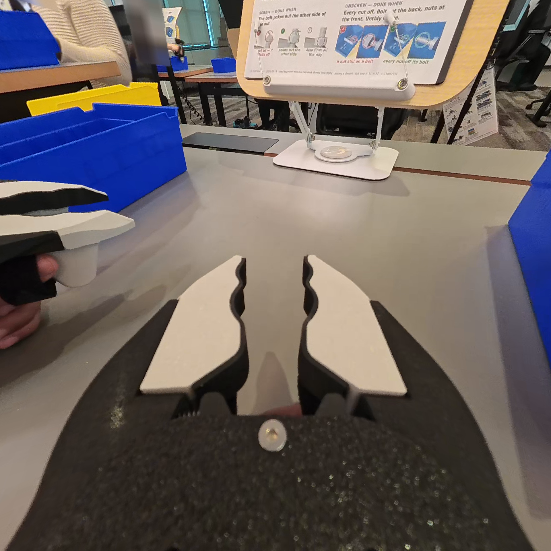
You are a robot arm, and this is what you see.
### How much distance separates the camera from the sign stand at 337,158?
(A) 17.8 inches
(B) 37.1 inches
(A)

### Report the depth value at the point at 449,401.
(A) 4.9 inches
(B) 0.5 inches
(C) 2.3 inches
(D) 1.1 inches
(C)

### What's the distance from my viewpoint to the point at 341,23?
(A) 8.5 inches
(B) 12.2 inches
(B)

